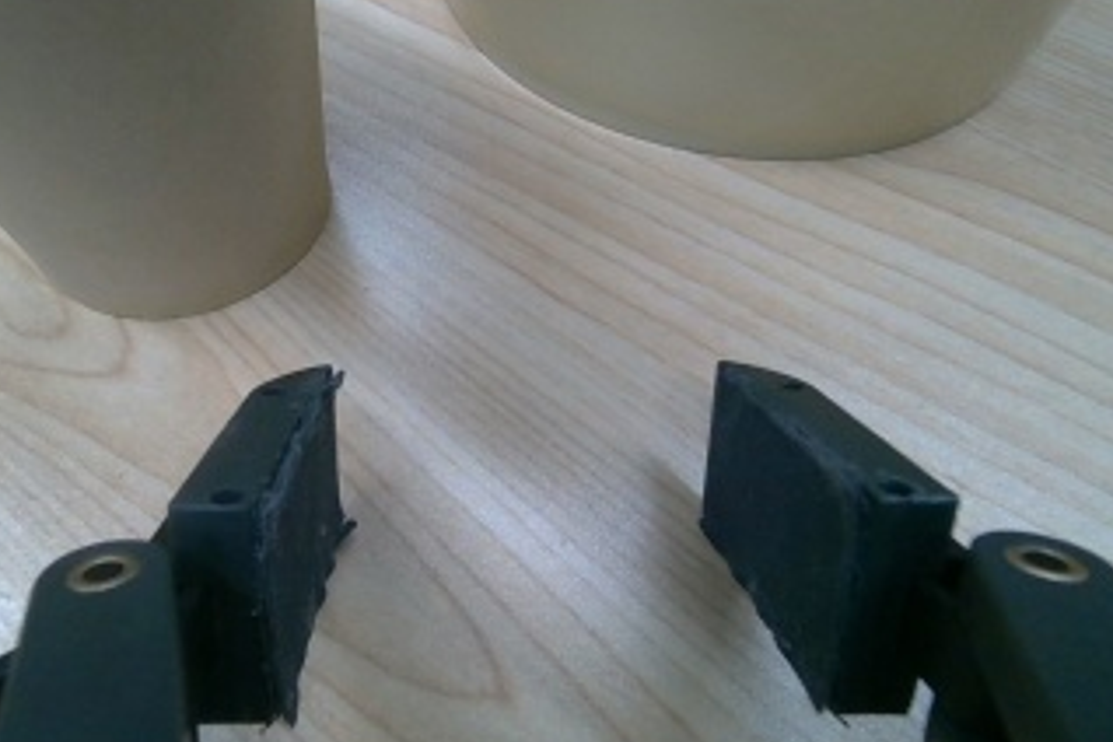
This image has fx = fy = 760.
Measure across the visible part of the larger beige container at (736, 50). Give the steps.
Physical size ≈ 10.1 cm
Opposite edges: (488, 52), (1027, 52)
Size in the image = 1027 - 488 = 539 px
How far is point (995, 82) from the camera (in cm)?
14.5
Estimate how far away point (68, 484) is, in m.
0.111
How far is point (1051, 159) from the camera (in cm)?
14.6
